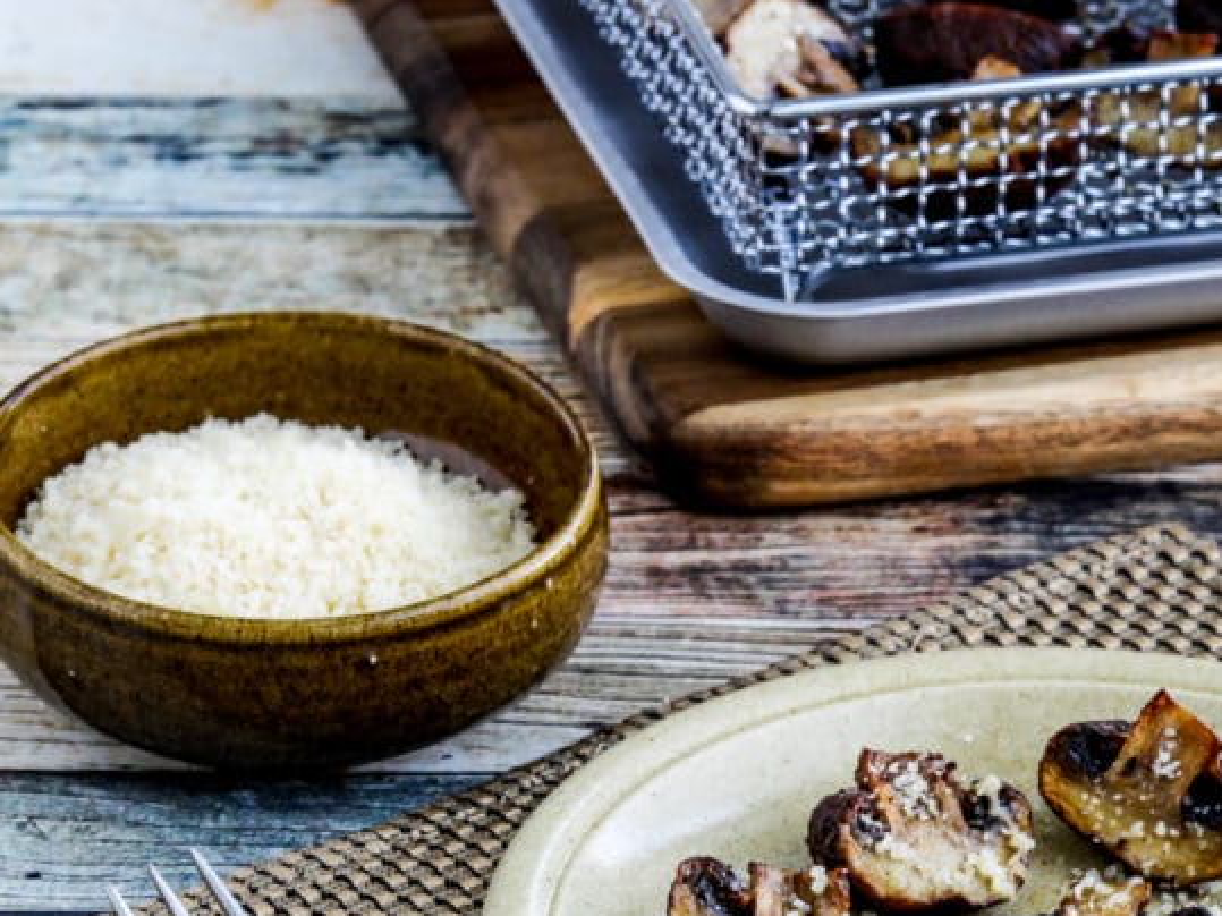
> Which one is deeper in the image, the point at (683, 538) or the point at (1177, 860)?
the point at (683, 538)
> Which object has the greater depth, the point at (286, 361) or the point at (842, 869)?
the point at (286, 361)
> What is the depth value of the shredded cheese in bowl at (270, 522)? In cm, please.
70.4 cm
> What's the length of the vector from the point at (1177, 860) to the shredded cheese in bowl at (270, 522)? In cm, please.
16.2 cm
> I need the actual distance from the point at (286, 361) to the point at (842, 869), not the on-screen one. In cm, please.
17.5 cm
